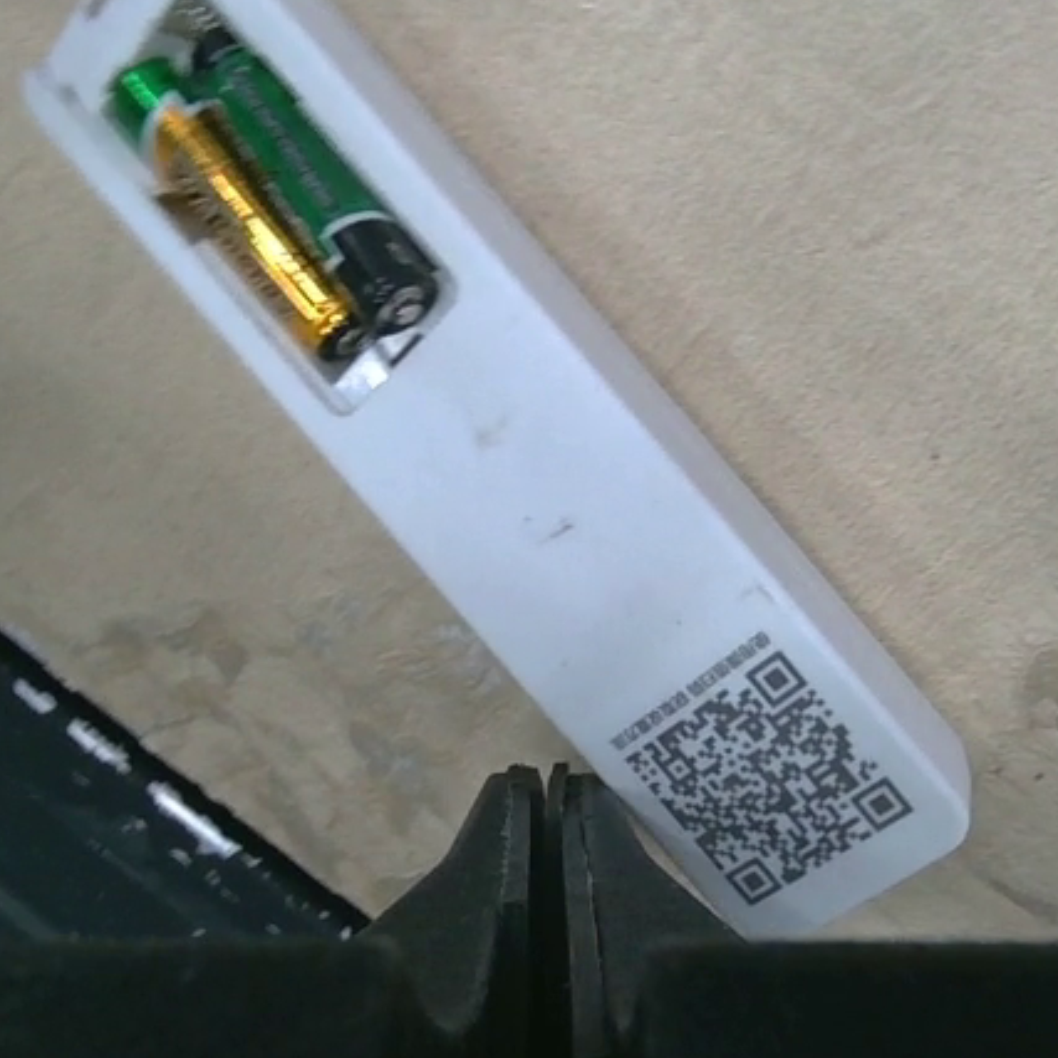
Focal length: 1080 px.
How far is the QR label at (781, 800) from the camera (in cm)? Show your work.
Real size: about 2.5 cm
Opposite edges: (702, 702), (832, 862)
Size in pixels = sqrt((832 - 702)^2 + (862 - 702)^2) = 206 px
Distance = focal length * real size / size in pixels = 1080 * 2.5 / 206 = 13.1 cm
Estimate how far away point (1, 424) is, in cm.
17.8
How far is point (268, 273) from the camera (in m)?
0.133
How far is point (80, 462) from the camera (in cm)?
17.5
